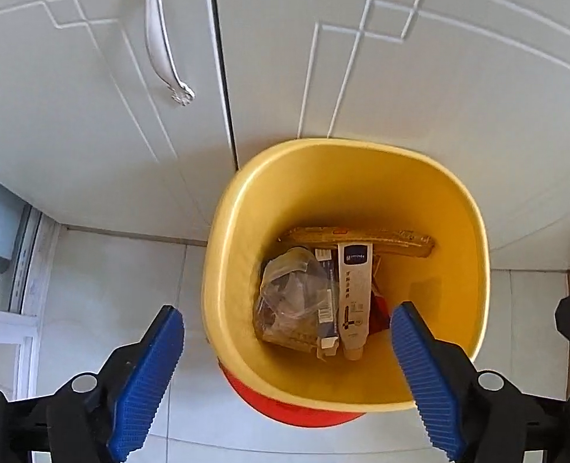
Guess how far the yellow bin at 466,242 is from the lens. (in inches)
11.2 inches.

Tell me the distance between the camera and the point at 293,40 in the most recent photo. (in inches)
7.4 inches.

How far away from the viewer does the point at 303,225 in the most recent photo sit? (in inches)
17.3 inches.

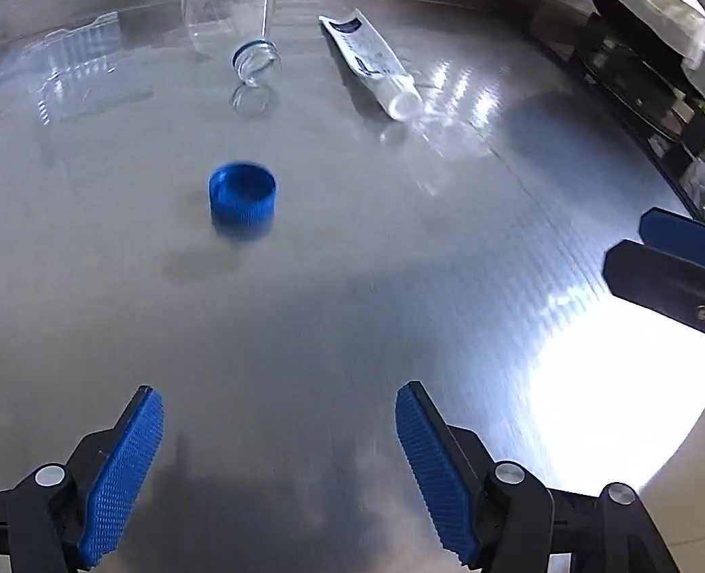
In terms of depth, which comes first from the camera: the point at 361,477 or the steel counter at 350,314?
The point at 361,477.

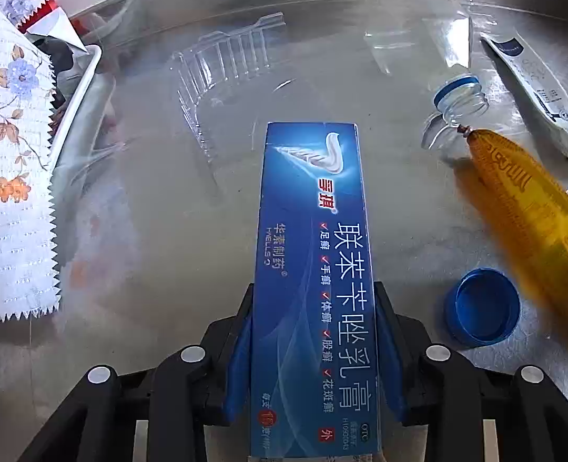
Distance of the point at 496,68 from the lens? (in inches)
7.5 inches.

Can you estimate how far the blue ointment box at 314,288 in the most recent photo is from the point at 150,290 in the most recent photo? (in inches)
3.2 inches.

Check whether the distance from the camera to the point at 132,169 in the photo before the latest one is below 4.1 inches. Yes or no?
No.

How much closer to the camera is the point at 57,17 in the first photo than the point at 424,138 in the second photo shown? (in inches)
3.8 inches.

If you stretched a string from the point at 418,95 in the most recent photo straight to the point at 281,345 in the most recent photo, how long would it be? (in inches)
6.7 inches.

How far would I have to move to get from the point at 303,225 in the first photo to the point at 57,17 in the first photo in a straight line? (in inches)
13.6 inches.

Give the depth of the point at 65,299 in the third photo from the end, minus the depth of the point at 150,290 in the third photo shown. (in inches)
22.0 inches.

